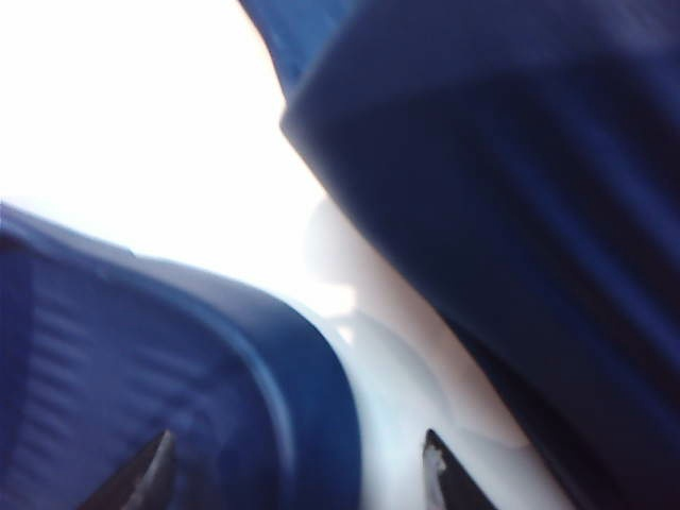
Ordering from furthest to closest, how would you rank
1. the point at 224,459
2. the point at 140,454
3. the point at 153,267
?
the point at 153,267, the point at 224,459, the point at 140,454

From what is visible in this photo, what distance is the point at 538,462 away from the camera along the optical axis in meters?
0.095

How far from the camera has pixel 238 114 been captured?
0.485 feet

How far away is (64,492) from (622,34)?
0.170 meters

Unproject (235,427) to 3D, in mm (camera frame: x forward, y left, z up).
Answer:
(106, 24, -38)

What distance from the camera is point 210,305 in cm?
11.7

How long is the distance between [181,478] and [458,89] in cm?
10.9

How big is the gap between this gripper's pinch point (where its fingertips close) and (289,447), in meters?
0.003

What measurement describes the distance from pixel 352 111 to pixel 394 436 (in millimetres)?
78

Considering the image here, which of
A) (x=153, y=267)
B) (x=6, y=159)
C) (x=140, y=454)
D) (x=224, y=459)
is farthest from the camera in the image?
(x=6, y=159)

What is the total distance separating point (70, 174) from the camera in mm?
180

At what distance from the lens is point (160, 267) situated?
139 millimetres

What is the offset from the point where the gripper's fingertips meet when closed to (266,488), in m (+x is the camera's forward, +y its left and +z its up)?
(0.005, 0.008, -0.011)

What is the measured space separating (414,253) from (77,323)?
9.4 cm

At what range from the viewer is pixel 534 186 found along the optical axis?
0.346 ft

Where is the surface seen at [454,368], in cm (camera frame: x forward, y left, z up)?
(10.4, -2.3, -2.5)

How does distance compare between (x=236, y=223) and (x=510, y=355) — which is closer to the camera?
(x=510, y=355)

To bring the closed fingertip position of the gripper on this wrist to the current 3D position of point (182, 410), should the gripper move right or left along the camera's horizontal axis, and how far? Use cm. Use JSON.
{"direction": "left", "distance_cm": 3.0}

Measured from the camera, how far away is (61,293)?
0.138 metres

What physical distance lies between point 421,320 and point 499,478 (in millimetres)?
35

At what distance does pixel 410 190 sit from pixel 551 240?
33 mm

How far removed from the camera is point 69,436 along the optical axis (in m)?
0.127

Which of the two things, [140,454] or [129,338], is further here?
[129,338]

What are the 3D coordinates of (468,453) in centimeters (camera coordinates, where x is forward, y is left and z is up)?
(10.0, -2.5, -4.1)

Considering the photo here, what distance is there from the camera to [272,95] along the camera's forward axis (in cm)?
14.3

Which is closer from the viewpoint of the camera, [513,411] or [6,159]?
[513,411]
